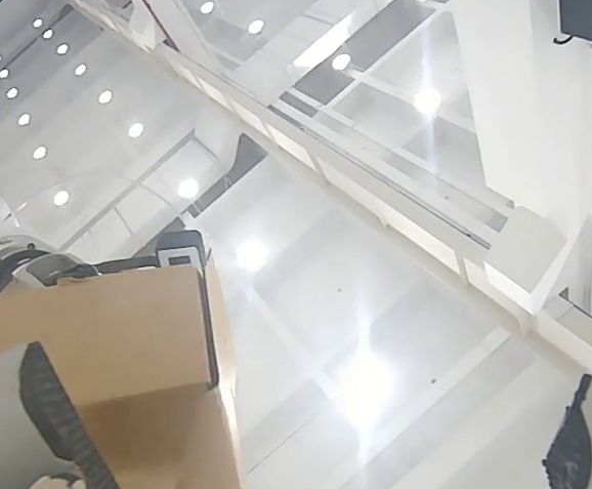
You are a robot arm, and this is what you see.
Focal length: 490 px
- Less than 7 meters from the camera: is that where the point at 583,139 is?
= yes
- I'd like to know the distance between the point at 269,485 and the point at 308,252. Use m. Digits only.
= 3.04
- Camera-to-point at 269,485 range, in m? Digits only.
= 5.08
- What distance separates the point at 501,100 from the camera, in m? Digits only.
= 4.12
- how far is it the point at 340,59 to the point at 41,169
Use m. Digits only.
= 4.61
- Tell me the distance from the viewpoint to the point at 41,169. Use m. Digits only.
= 7.73
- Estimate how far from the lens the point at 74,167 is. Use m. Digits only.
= 7.67
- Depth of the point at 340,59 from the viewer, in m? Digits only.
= 7.61
